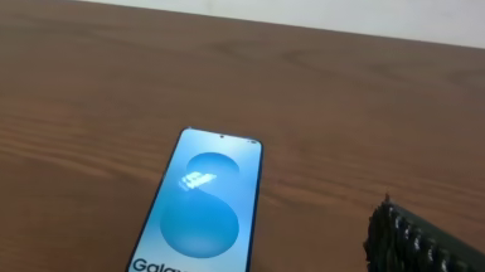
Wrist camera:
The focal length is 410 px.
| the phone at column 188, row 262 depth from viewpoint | 26.1 centimetres |
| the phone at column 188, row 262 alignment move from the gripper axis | 0.4 centimetres to the right and 14.7 centimetres down |
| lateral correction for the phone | 0.4 centimetres to the right |
